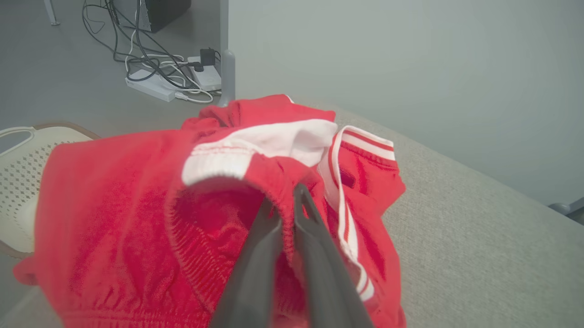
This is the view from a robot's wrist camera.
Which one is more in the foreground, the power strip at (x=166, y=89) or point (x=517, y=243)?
point (x=517, y=243)
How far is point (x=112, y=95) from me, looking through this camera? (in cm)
79.3 cm
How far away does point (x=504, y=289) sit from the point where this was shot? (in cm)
17.5 cm
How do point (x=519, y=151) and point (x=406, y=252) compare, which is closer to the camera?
point (x=406, y=252)
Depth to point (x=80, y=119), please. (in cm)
70.1 cm
